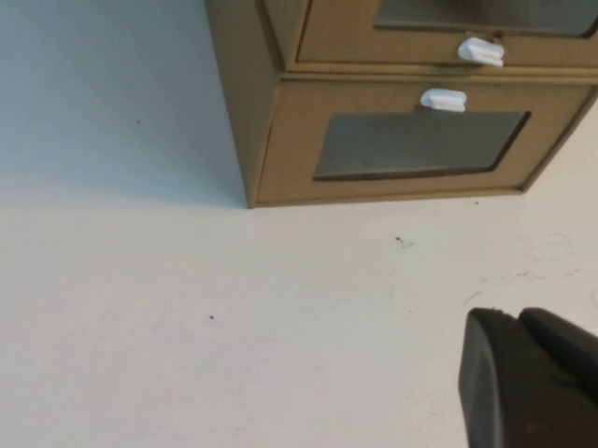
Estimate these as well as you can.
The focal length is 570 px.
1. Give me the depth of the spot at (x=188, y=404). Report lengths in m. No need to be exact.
Approximately 0.32 m.
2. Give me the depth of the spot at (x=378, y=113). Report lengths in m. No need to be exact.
Approximately 0.36 m.
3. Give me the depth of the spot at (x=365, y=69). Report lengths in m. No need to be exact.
Approximately 0.32 m.
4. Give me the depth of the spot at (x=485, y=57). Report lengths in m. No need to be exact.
Approximately 0.32 m.
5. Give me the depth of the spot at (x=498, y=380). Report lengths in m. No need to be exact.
Approximately 0.09 m.
